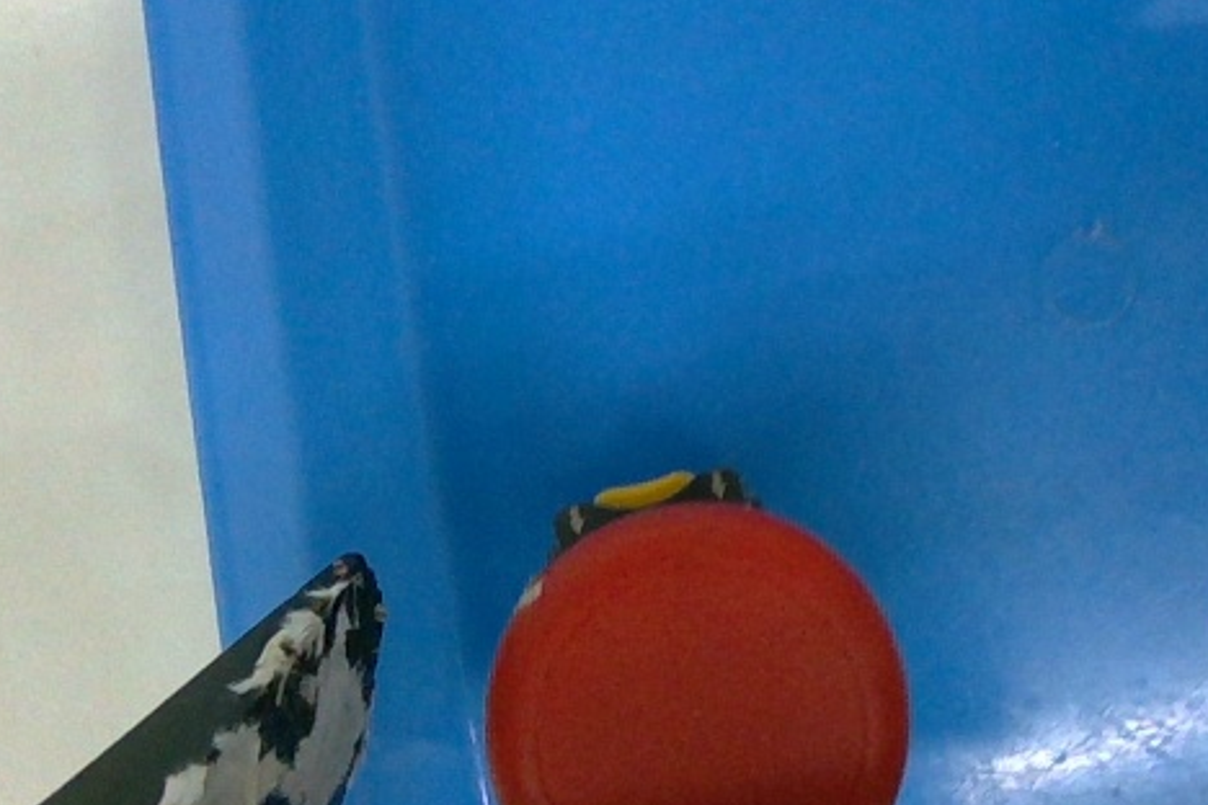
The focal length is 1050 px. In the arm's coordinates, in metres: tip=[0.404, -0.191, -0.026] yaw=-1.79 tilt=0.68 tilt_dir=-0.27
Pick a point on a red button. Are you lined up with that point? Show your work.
Red button: pixel (698, 723)
Where the gripper would land if it went straight down: (818, 589)
Error right in the image: about -0.012 m
Error up in the image: about -0.012 m
Image right, in the arm's axes = (cos(yaw), sin(yaw)) = (cos(-1.79), sin(-1.79)) = (-0.217, -0.976)
Image up, in the arm's axes = (-sin(yaw), cos(yaw)) = (0.976, -0.217)
Move = error right * image right + error up * image up = -0.012 * (-0.217, -0.976) + (-0.012) * (0.976, -0.217) = (-0.009, 0.014) m
Target = tip + move = (0.404, -0.191) + (-0.009, 0.014) = (0.395, -0.177) m
Length of the move = sqrt((-0.009)^2 + 0.014^2) = 0.017 m
Lined up (within 0.02 m)? 0.017 < 0.02, so yes
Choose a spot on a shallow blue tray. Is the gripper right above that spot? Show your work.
Shallow blue tray: pixel (729, 96)
Where the gripper would land if it went straight down: (818, 589)
Error right in the image: about -0.005 m
Error up in the image: about 0.078 m
Image right, in the arm's axes = (cos(yaw), sin(yaw)) = (cos(-1.79), sin(-1.79)) = (-0.217, -0.976)
Image up, in the arm's axes = (-sin(yaw), cos(yaw)) = (0.976, -0.217)
Move = error right * image right + error up * image up = -0.005 * (-0.217, -0.976) + 0.078 * (0.976, -0.217) = (0.077, -0.012) m
Target = tip + move = (0.404, -0.191) + (0.077, -0.012) = (0.481, -0.203) m
Length of the move = sqrt(0.077^2 + (-0.012)^2) = 0.078 m
Lined up (within 0.02 m)? 0.078 >= 0.02, so no
